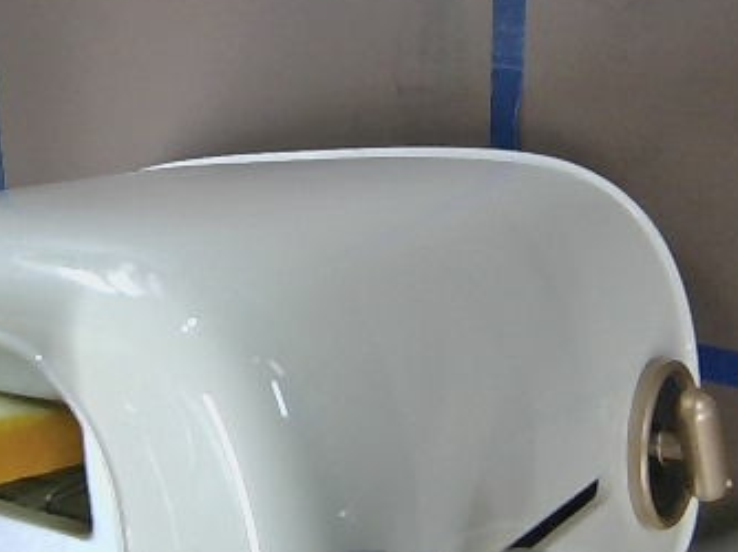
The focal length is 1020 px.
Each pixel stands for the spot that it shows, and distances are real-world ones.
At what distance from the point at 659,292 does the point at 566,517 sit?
0.213ft

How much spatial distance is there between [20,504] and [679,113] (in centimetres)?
18.7

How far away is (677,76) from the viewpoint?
0.876 ft

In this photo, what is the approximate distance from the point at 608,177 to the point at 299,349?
0.489 ft

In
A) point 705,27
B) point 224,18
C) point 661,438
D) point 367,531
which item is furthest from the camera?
point 224,18

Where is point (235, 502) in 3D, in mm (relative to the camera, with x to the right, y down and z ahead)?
(-21, 35, 157)

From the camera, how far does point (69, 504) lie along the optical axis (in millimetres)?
209

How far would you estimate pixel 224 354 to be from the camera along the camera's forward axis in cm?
15.8

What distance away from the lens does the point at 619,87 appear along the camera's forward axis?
27.6 centimetres

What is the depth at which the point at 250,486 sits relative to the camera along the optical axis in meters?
0.155

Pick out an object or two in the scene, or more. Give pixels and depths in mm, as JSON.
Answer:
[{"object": "gold dial", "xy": [681, 462], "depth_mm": 238}]

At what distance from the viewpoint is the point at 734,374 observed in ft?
0.915

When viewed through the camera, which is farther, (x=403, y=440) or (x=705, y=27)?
(x=705, y=27)

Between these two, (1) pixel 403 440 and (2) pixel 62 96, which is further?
(2) pixel 62 96

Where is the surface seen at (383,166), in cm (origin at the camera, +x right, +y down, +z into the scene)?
(0.4, -2.9, 26.7)

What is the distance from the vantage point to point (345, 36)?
32.1 centimetres

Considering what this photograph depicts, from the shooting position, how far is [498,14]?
0.290m

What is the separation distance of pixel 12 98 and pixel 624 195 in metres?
0.274
